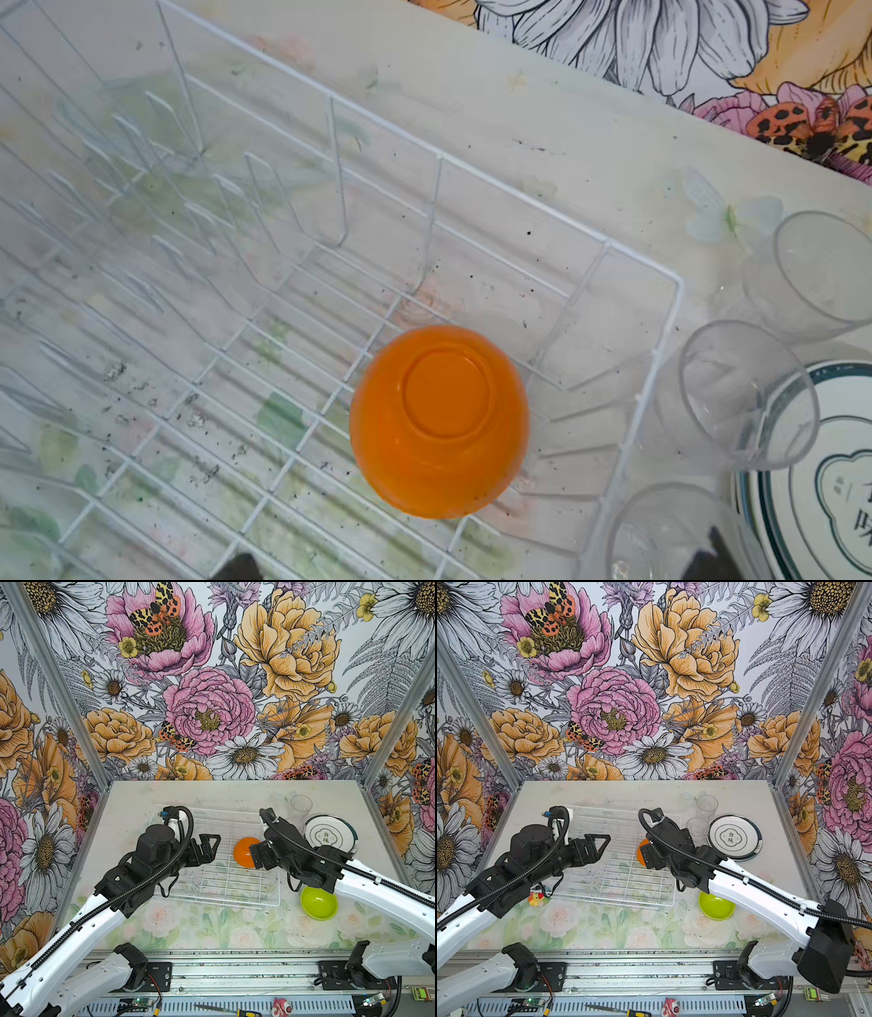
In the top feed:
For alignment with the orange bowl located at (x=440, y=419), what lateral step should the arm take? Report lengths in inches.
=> 0.6 inches to the left
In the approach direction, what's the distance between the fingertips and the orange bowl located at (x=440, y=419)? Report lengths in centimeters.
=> 13.4 centimeters
